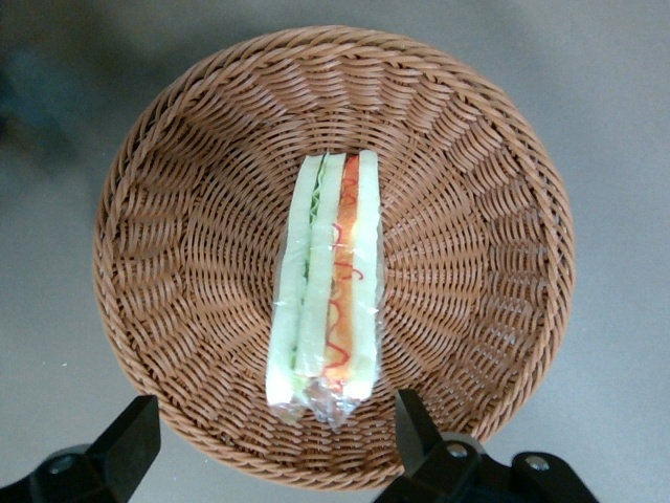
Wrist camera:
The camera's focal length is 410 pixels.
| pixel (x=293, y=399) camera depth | 178 millimetres. |
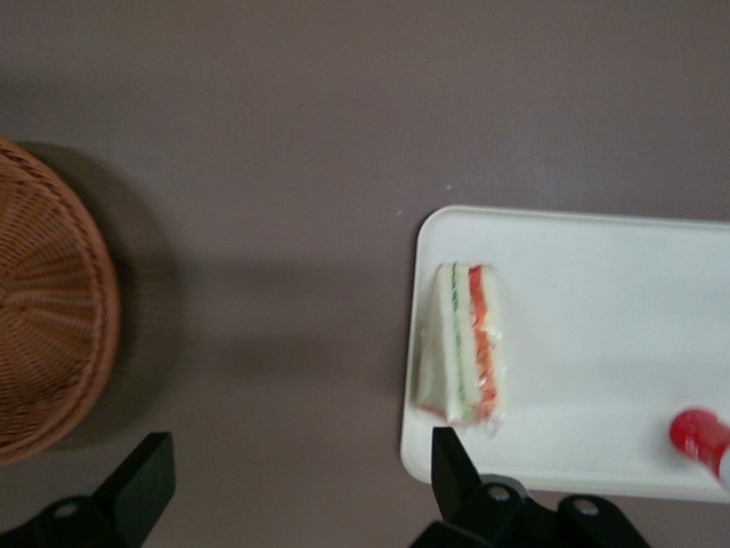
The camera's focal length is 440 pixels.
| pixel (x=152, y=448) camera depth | 131 millimetres. |
